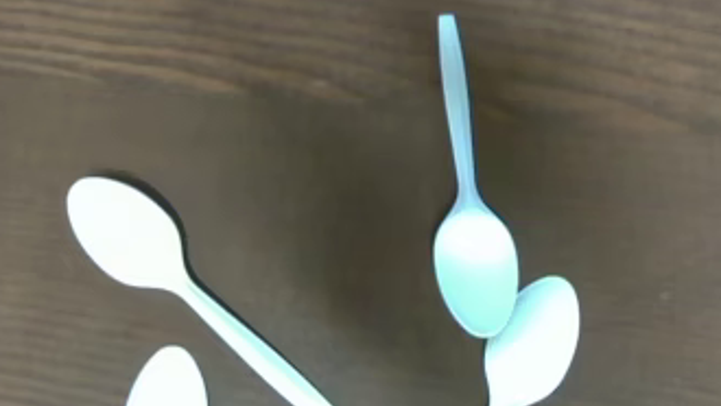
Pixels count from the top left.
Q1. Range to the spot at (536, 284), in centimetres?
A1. 32 cm

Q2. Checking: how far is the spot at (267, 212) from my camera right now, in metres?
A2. 0.34 m

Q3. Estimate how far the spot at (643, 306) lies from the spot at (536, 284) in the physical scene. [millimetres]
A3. 50 mm

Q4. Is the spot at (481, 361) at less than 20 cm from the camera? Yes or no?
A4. no

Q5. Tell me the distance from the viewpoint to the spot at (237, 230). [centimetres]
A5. 34 cm

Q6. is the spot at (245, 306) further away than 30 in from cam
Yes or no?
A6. no

